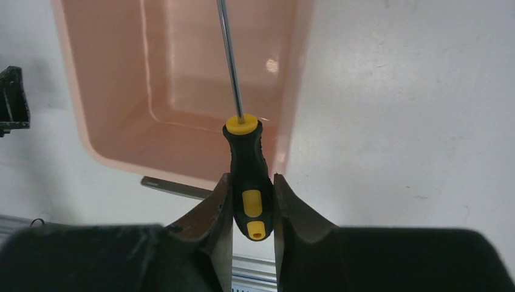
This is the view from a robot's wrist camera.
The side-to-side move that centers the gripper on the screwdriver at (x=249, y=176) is 0.1 in to the left.
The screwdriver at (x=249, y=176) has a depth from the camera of 5.2 in.
